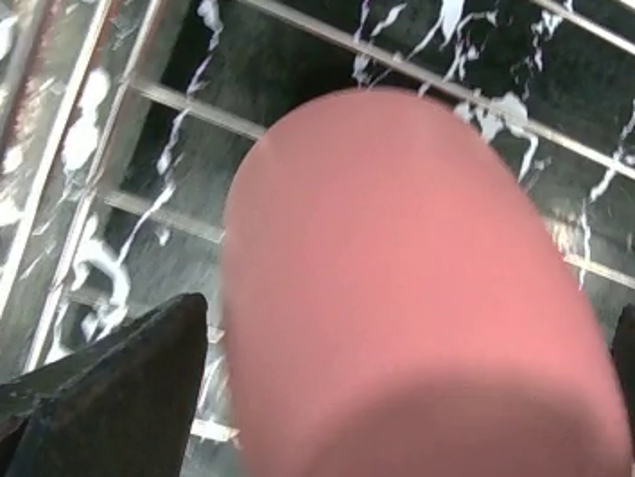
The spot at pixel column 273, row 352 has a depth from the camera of 10.7 cm.
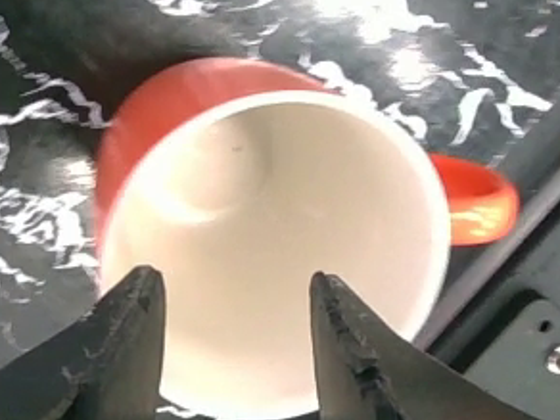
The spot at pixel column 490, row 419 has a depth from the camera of 7.9 cm.
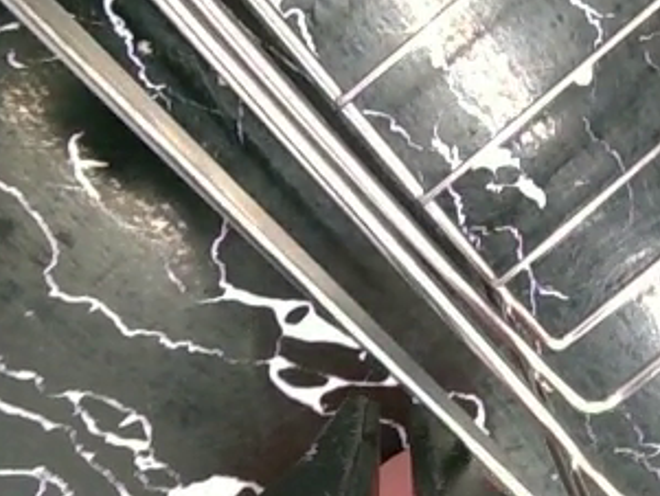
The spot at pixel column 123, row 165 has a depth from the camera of 20.4 cm.
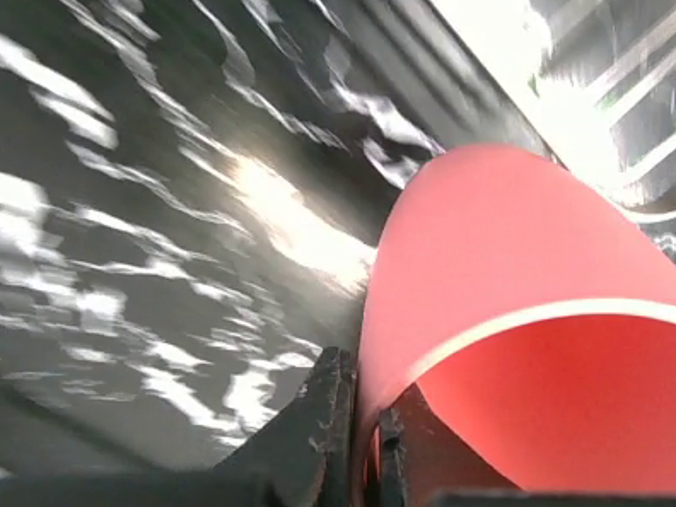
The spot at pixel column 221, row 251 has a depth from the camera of 30.1 cm.
